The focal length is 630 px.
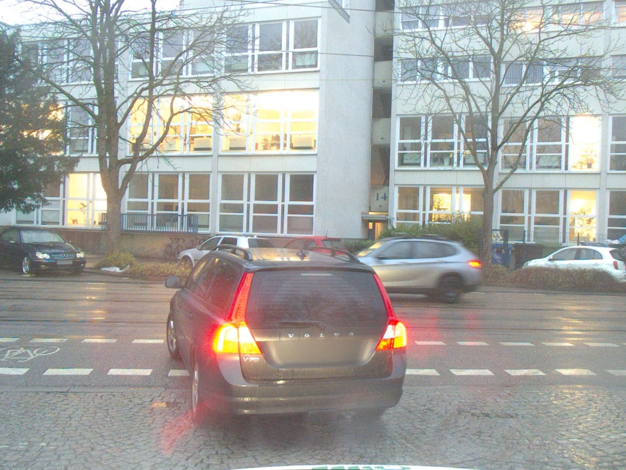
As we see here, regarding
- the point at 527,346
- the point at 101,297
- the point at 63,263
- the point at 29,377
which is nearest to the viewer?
the point at 29,377

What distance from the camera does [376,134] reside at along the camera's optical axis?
3640 centimetres

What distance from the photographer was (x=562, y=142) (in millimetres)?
33667

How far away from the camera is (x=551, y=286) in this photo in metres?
20.8

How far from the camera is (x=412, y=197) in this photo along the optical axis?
38.1m

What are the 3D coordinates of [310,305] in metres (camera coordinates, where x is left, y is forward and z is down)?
(0.02, 5.06, 0.53)

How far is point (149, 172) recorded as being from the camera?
32.8 metres

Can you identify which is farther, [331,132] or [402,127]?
[402,127]

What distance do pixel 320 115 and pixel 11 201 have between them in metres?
13.6

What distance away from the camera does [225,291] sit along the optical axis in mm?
4869

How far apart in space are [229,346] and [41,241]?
19202mm

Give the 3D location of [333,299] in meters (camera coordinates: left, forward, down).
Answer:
(-0.16, 5.11, 0.49)

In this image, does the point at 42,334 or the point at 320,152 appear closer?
the point at 42,334

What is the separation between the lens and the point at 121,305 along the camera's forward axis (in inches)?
512

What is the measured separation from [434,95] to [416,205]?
23.6ft

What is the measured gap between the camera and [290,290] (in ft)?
16.3

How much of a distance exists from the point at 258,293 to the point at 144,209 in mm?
31229

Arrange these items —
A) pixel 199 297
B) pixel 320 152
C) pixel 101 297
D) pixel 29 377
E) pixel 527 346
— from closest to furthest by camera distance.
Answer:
pixel 199 297 → pixel 29 377 → pixel 527 346 → pixel 101 297 → pixel 320 152

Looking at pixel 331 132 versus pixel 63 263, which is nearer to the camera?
pixel 63 263

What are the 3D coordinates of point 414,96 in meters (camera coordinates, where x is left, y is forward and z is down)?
(-5.61, 34.75, -7.30)

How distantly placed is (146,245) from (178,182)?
25.9 ft

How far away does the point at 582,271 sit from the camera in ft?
69.8

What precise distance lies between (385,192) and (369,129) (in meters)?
3.55
